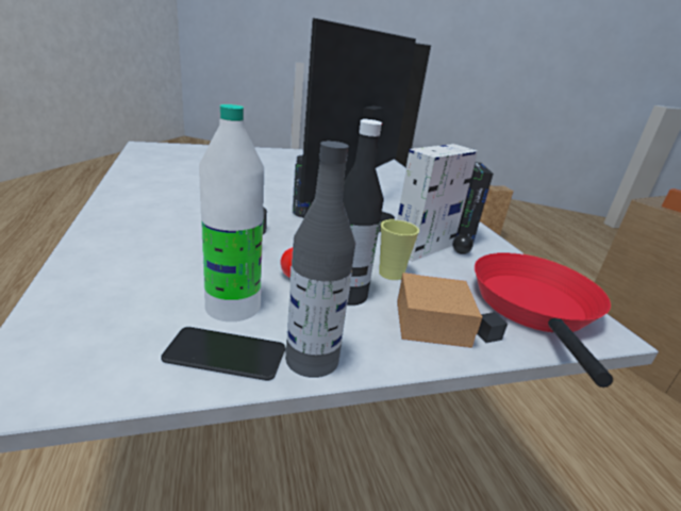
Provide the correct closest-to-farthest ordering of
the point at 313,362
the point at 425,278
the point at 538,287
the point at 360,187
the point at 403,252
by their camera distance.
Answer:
the point at 313,362
the point at 360,187
the point at 425,278
the point at 403,252
the point at 538,287

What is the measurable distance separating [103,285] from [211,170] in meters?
0.31

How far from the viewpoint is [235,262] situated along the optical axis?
59.7 cm

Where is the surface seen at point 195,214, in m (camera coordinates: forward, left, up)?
(0.990, 0.345, 0.097)

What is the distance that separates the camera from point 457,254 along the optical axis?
3.124 ft

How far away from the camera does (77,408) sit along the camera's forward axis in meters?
0.47

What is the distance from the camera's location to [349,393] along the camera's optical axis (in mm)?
547

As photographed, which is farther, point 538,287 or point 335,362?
point 538,287

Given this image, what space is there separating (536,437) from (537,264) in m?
0.85

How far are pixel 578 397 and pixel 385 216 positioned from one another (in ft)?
3.82

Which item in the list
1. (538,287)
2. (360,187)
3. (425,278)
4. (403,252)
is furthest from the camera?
(538,287)

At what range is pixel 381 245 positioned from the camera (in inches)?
31.38

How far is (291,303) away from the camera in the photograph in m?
0.53

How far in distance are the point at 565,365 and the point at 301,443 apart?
0.90 m

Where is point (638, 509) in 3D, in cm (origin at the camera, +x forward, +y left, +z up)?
(122.8, -87.8, -74.7)

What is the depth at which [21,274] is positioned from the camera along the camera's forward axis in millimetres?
1939

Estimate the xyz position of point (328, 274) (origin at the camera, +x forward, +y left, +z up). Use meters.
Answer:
(0.484, 0.014, -0.022)

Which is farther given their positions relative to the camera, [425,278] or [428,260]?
[428,260]

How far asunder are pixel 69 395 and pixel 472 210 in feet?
2.71

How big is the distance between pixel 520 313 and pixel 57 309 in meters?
0.73

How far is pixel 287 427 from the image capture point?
134.6 cm

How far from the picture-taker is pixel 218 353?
22.25 inches
